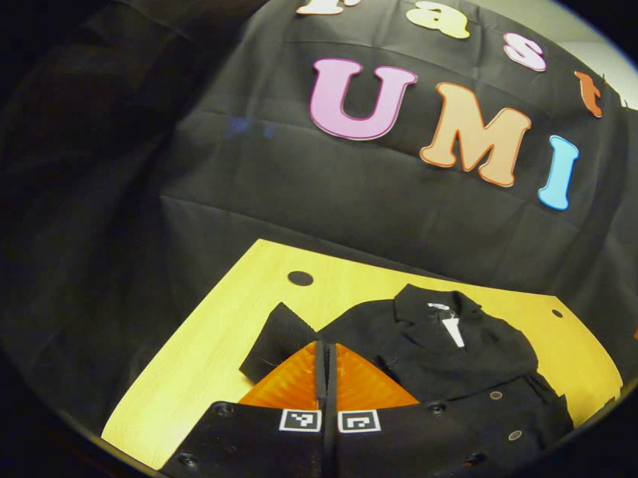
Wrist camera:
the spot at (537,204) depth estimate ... 55.6 centimetres
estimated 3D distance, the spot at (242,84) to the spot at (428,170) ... 65.4 centimetres
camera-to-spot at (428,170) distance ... 61.4 centimetres
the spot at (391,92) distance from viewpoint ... 55.1 centimetres
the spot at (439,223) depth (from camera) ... 66.6 centimetres
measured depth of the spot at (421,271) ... 73.6 centimetres
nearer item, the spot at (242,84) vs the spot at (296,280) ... the spot at (296,280)
